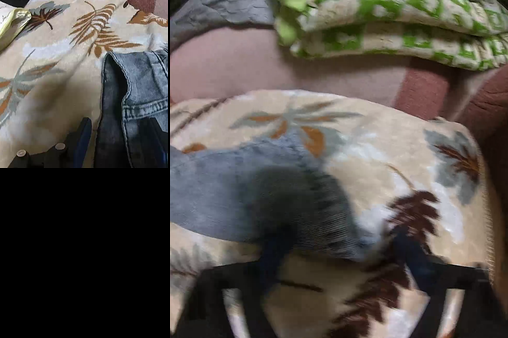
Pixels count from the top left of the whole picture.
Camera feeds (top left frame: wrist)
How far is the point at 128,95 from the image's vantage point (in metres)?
0.122

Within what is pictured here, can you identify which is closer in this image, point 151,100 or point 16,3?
point 151,100

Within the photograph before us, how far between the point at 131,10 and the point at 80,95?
0.252 meters

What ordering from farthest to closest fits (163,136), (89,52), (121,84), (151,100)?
(89,52) > (121,84) > (151,100) > (163,136)

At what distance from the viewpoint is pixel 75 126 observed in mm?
131

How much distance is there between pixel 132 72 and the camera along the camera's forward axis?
0.136 m

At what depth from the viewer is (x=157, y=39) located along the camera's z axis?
0.200 metres

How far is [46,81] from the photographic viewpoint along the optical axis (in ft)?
0.465

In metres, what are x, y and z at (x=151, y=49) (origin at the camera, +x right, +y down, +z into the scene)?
(0.101, -0.054, 0.186)

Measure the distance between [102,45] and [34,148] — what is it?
6.73 inches

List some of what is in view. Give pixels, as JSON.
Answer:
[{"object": "cream leaf-print blanket", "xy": [57, 58]}]

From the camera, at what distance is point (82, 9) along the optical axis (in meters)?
0.259

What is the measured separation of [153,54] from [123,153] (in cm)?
12.0

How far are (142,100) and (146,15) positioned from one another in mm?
241

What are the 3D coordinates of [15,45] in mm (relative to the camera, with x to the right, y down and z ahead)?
(-136, -72, 233)

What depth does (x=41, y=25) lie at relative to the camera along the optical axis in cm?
25.0

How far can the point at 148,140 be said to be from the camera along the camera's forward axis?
0.101m

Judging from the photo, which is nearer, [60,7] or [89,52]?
[89,52]
